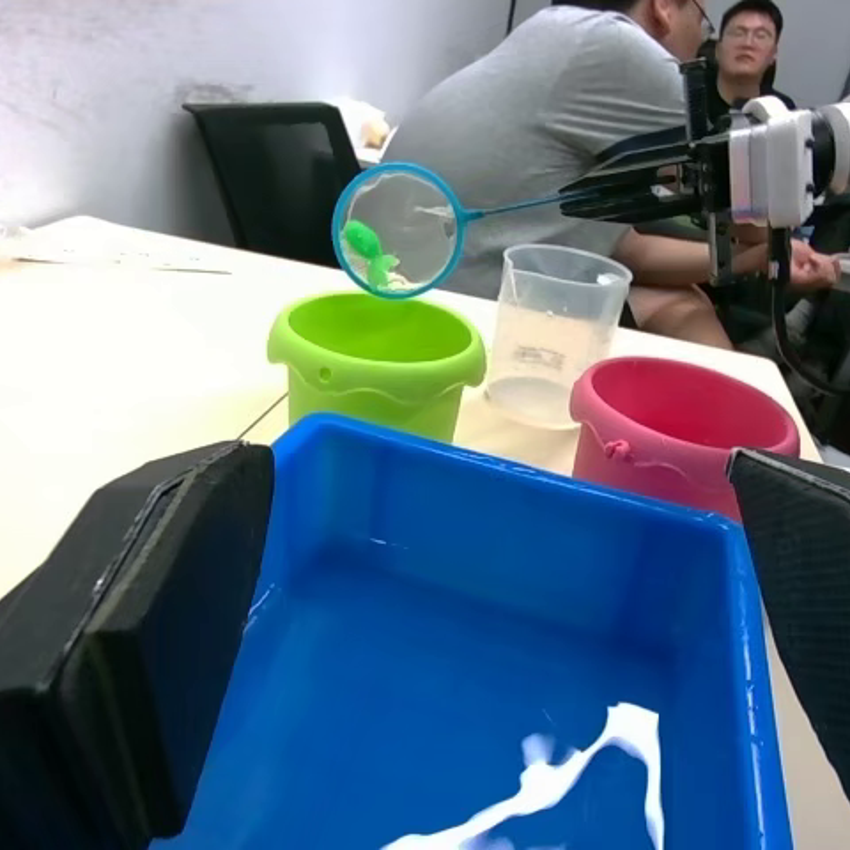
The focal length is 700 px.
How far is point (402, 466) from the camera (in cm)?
29.7
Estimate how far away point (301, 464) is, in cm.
29.3
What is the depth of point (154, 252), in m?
0.755
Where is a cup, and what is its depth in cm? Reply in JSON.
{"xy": [562, 293], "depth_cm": 48.2}
